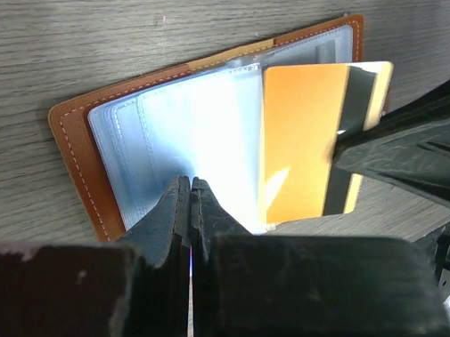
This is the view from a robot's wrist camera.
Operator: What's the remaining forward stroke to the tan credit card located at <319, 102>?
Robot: 3.3 centimeters
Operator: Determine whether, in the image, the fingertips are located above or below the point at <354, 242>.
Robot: Above
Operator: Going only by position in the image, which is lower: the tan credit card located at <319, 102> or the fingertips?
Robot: The fingertips
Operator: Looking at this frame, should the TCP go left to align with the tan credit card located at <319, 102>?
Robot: No
